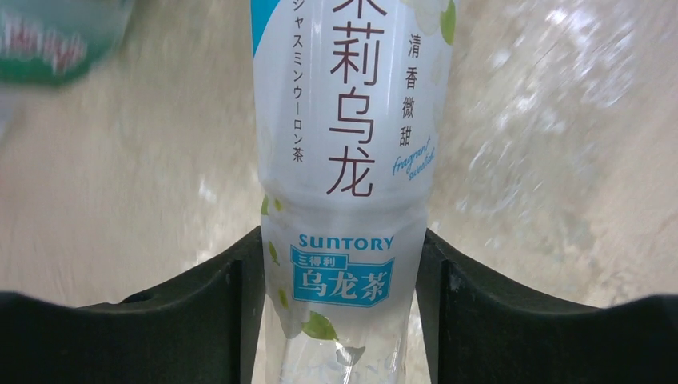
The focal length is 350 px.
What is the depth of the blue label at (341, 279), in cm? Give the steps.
Physical size ≈ 3.2 cm
Endpoints: (292, 272), (389, 286)
Size in the image = √((389 - 292)² + (286 - 272)²) = 98 px
Depth = focal length × physical size / size in the image = 350 × 3.2 / 98 = 11.4 cm
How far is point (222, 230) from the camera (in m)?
0.178
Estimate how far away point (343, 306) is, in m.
0.115
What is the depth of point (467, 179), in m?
0.160
